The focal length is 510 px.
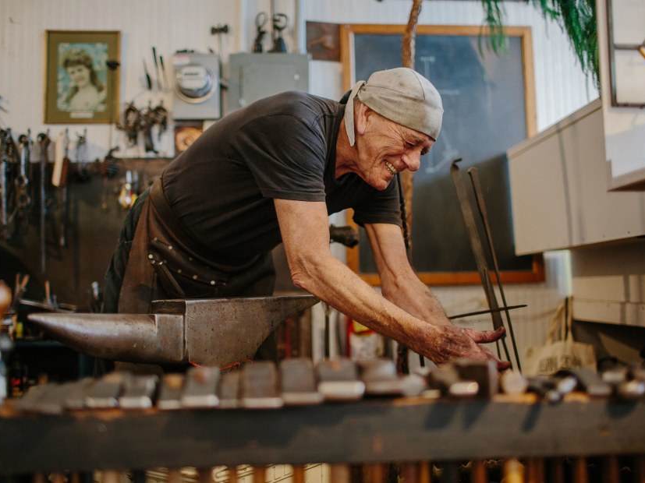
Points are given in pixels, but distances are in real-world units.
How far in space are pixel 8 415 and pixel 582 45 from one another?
2685mm

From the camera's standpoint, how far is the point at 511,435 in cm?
72

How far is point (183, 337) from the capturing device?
1.21 m

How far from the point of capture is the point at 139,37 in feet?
11.0

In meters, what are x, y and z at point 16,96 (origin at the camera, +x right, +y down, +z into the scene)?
(-1.97, -0.93, 3.28)

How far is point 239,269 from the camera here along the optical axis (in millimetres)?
1741

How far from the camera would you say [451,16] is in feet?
11.2

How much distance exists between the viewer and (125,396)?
0.68 m

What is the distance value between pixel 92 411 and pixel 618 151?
1.62 metres

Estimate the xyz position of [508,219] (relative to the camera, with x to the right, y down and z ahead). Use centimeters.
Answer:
(119, -14, 327)

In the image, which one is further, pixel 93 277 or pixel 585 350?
pixel 93 277

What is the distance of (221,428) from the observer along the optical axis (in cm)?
69

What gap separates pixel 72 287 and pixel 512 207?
9.24ft

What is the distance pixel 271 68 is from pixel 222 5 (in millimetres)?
615

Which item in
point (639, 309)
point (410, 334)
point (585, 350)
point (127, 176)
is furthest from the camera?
point (127, 176)

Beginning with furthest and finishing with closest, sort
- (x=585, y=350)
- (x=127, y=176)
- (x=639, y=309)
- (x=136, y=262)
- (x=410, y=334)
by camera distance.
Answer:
(x=127, y=176), (x=585, y=350), (x=639, y=309), (x=136, y=262), (x=410, y=334)

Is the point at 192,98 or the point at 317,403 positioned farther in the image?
the point at 192,98

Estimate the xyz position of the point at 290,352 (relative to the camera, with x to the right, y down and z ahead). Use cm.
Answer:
(-19, 67, 310)

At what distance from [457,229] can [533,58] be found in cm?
126

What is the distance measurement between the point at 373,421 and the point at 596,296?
2.26 metres

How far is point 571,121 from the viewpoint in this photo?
7.71ft

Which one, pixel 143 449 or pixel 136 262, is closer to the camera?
pixel 143 449

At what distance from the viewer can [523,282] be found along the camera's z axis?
327 centimetres
